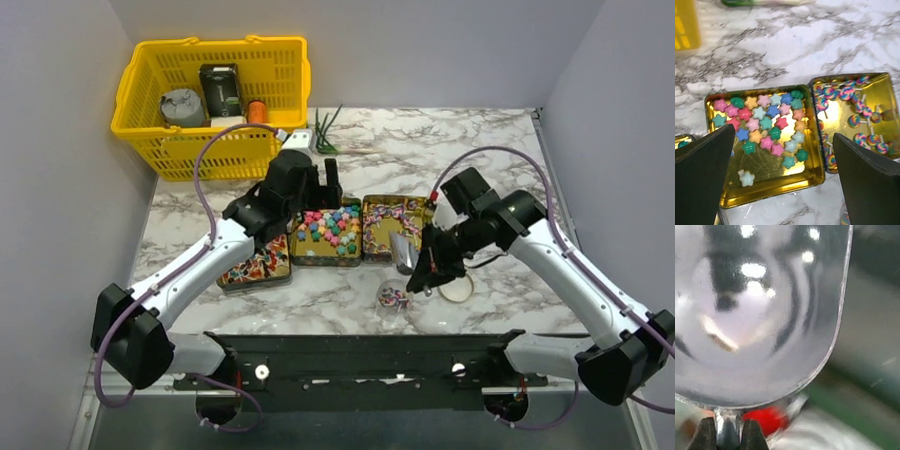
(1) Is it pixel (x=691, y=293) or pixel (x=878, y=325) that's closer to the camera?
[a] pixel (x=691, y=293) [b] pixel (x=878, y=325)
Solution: a
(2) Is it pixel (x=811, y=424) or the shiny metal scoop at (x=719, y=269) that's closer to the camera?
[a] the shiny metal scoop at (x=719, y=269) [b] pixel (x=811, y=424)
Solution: a
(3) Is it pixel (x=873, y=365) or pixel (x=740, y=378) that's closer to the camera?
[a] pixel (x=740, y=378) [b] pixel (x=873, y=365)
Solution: a
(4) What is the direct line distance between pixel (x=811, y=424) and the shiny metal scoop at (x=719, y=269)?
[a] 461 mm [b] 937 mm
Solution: b
